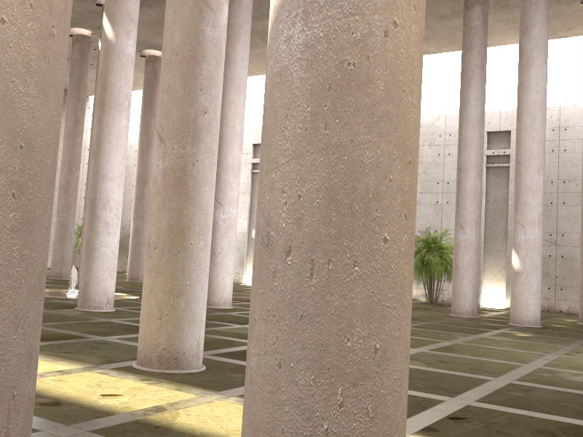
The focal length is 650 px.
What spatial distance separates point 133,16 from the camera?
14745 millimetres

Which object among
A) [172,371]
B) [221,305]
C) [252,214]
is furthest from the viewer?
[252,214]

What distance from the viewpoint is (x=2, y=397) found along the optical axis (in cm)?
325

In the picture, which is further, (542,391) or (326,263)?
(542,391)

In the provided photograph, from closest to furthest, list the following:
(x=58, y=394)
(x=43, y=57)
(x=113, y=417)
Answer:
1. (x=43, y=57)
2. (x=113, y=417)
3. (x=58, y=394)

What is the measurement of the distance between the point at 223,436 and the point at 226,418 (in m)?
0.57

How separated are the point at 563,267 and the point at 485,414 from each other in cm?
2092

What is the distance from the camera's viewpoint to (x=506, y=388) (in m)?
8.04

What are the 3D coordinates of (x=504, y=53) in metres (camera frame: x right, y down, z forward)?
(9.10, -7.06, 27.63)

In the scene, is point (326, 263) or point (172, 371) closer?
point (326, 263)

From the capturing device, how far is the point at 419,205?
94.6 ft

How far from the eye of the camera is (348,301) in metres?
2.85

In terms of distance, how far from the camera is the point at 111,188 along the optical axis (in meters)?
14.4

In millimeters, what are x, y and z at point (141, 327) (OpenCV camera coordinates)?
(-1803, 1311, 7748)

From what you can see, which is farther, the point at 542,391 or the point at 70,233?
the point at 70,233

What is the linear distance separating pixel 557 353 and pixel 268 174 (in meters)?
10.8

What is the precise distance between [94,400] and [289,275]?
12.4ft

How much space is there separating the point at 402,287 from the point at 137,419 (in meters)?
3.26

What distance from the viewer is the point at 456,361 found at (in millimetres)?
10099

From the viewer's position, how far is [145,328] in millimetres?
7672

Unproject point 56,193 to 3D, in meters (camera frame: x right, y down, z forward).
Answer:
(-13.60, -1.47, 36.96)

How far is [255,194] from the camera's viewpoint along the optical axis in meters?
33.8

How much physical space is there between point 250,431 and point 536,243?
1659cm
